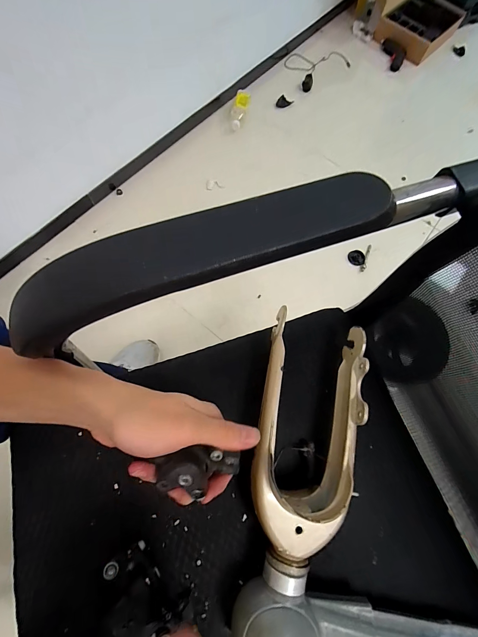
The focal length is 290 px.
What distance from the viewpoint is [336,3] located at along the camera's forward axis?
1.317m

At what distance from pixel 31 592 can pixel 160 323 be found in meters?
0.667

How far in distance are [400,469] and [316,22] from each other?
1743mm

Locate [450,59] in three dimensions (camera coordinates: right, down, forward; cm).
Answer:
(93.5, -114.6, 128.7)

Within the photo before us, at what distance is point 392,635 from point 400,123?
1.605 meters

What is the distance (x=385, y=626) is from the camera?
0.866ft

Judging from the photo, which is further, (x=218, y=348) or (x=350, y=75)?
(x=350, y=75)

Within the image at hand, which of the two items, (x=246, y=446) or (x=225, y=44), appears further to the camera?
(x=225, y=44)

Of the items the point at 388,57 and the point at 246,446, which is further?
the point at 388,57

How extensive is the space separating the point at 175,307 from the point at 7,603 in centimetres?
76.3

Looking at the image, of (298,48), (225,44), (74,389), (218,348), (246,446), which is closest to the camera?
(74,389)

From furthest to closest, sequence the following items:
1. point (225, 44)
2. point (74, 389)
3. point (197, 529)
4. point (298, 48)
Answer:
point (298, 48)
point (225, 44)
point (197, 529)
point (74, 389)

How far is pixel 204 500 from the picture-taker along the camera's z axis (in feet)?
0.728

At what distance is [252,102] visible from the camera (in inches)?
44.34

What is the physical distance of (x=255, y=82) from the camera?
1.260 m

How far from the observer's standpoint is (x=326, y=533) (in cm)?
26.4

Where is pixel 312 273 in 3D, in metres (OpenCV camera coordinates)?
(0.254, -0.158, 1.010)

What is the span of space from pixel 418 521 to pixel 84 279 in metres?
0.479

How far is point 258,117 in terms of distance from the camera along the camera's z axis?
1155mm

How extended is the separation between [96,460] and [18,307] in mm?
200

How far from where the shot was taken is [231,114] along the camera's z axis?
1.113m

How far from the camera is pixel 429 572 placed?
0.331 m

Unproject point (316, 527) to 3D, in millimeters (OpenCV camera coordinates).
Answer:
(71, 191, 266)
